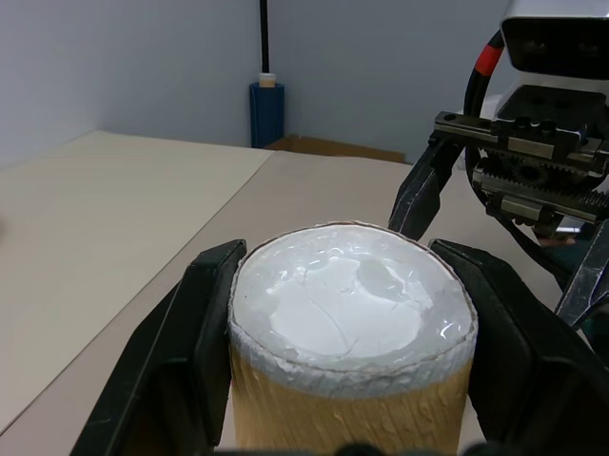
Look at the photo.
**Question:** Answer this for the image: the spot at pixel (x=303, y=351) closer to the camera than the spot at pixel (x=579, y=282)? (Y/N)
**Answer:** Y

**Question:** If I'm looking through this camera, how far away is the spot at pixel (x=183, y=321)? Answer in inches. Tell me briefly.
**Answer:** It's about 2.5 inches away.

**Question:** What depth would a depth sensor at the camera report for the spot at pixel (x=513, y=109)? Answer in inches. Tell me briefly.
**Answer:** I'd estimate 6.6 inches.

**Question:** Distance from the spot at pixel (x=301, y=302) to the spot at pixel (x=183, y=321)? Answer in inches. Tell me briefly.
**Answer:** Around 0.9 inches.

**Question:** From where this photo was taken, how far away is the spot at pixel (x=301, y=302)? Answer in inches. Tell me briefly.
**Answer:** 3.0 inches.

